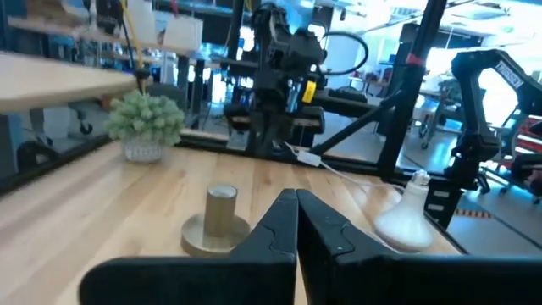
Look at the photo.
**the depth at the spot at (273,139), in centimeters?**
Depth: 47.5 cm.

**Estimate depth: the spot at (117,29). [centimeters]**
The depth is 202.9 cm.

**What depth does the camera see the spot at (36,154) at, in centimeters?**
50.9 cm from the camera.

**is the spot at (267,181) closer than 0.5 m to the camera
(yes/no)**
No

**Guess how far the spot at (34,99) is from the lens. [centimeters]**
Maybe 55.9 cm.

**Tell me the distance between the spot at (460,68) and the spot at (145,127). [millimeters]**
It comes to 831 mm.

